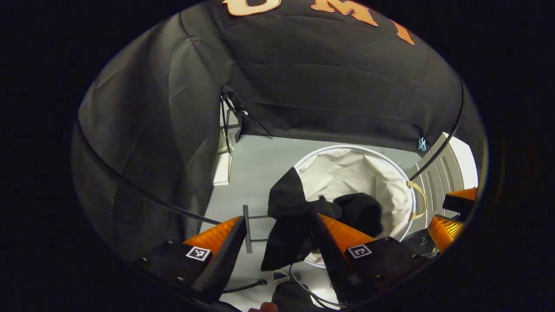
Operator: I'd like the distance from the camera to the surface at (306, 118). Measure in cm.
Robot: Approximately 86.1 cm.
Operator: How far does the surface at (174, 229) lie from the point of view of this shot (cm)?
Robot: Approximately 47.5 cm.
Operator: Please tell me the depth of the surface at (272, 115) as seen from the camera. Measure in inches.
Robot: Approximately 35.0 in.
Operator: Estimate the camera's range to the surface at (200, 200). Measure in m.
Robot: Approximately 0.700 m.
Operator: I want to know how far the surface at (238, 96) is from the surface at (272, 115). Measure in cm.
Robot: Approximately 27.1 cm.
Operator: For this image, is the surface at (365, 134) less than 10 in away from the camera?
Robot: No.
